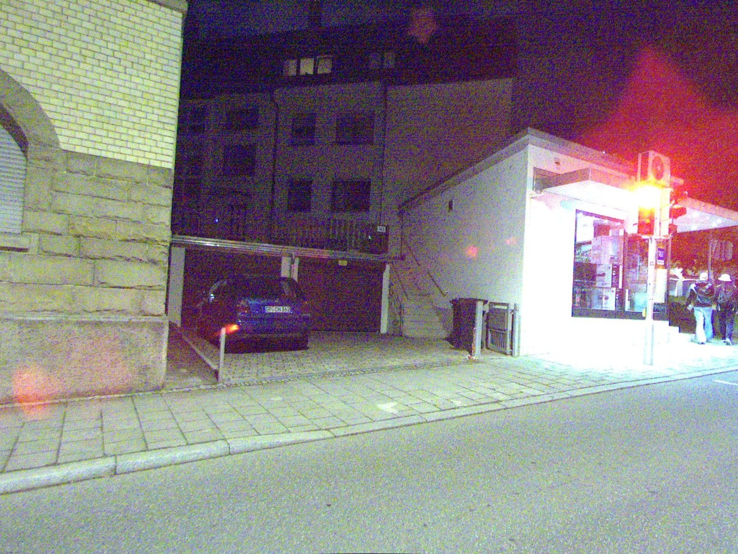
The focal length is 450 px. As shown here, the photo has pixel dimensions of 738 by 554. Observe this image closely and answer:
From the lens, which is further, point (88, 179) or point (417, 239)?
point (417, 239)

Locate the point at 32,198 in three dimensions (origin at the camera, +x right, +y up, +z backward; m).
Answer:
(-3.68, 0.83, -5.01)

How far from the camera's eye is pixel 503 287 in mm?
9463

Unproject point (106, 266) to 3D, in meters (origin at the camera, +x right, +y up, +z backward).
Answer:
(-3.08, 0.12, -5.35)

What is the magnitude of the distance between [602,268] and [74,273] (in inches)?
415

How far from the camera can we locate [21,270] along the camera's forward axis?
492 centimetres

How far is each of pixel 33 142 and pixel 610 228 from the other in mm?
11219

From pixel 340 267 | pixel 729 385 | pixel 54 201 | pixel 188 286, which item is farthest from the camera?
pixel 340 267

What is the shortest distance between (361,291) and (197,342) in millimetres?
5629

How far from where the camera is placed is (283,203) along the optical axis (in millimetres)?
19362

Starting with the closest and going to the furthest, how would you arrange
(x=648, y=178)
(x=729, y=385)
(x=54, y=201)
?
(x=54, y=201) → (x=729, y=385) → (x=648, y=178)

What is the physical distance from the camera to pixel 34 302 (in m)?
5.02

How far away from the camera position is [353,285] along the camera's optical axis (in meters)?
13.5

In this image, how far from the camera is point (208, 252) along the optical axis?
12151 millimetres

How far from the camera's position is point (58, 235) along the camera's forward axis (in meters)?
5.10

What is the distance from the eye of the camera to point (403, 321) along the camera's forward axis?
12.4 metres

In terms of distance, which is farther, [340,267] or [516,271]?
[340,267]

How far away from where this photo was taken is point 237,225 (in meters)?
12.4

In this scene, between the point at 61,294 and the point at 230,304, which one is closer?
the point at 61,294

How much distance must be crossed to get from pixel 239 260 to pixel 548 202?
26.0 ft

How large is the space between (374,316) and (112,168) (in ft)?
30.4

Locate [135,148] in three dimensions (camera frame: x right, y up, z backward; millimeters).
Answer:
(-2796, 1479, -5485)

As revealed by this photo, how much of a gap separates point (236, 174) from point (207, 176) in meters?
1.36
